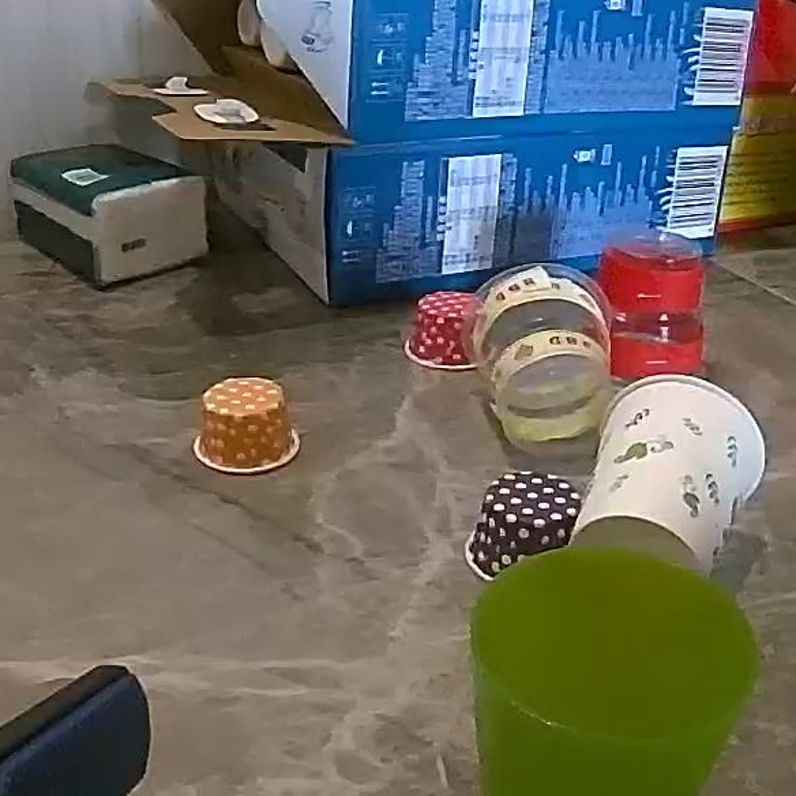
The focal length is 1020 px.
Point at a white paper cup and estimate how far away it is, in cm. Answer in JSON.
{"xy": [682, 457], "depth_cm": 38.9}
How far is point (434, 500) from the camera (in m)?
0.461
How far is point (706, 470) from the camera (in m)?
0.387
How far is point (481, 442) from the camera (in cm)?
50.6
